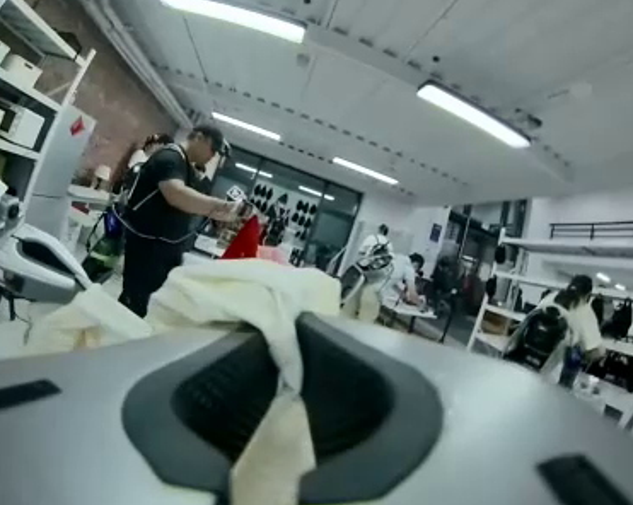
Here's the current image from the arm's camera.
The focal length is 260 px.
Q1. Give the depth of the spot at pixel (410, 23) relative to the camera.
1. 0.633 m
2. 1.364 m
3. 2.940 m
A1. 2

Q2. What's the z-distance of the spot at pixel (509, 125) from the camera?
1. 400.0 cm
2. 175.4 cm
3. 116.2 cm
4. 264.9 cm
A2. 2

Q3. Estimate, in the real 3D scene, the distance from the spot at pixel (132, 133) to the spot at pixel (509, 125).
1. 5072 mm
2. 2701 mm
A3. 1

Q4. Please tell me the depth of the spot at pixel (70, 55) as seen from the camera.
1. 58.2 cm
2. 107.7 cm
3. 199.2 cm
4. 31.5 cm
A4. 2

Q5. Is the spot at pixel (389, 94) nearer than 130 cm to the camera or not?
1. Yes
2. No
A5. 2

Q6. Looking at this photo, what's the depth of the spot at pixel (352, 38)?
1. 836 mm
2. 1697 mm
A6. 2

